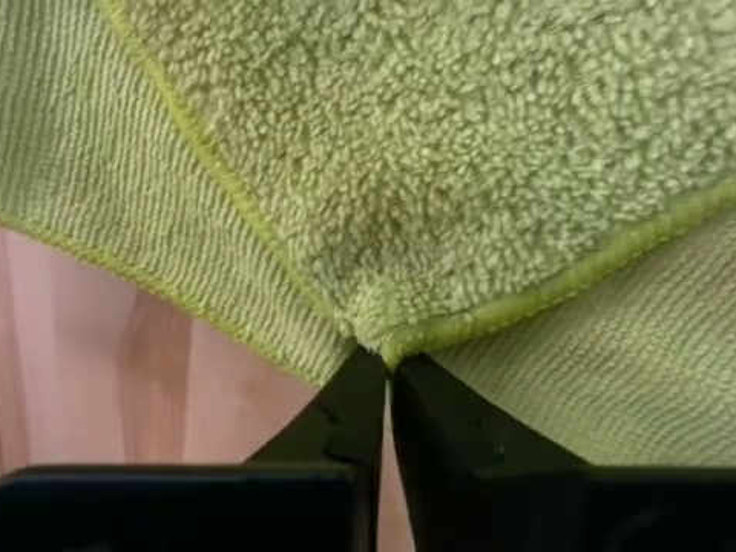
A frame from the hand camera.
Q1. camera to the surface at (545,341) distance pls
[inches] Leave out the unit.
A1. 4.1

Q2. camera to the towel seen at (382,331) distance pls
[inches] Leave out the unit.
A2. 4.2

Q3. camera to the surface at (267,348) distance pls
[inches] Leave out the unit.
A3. 4.7

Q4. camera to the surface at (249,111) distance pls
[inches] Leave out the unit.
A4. 4.1

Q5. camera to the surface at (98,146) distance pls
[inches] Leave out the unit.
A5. 4.5

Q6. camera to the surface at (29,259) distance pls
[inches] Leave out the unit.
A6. 5.6

